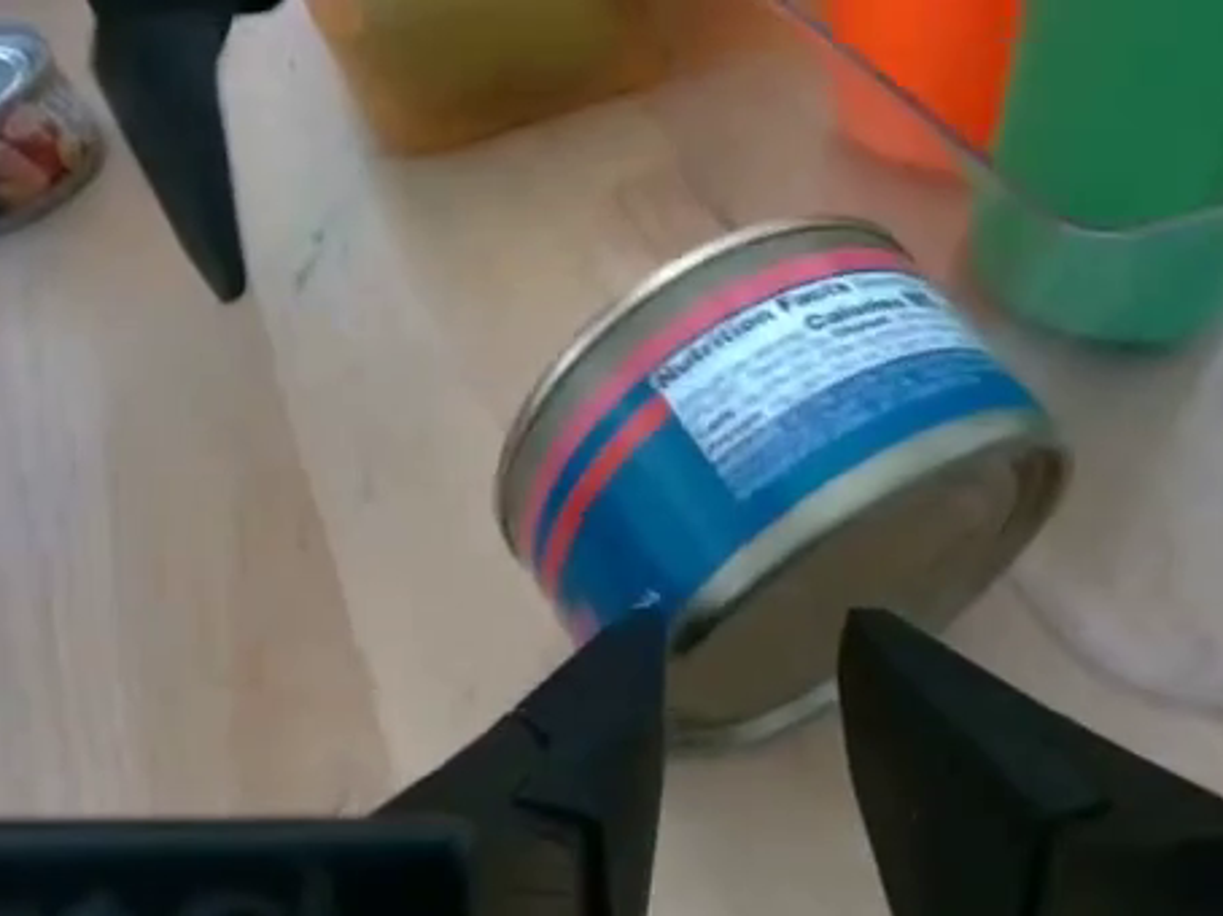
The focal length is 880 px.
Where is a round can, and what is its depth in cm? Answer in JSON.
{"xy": [782, 462], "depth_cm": 10.5}
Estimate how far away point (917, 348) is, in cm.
11.4
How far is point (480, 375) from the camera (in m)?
0.23
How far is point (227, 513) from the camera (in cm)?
21.2
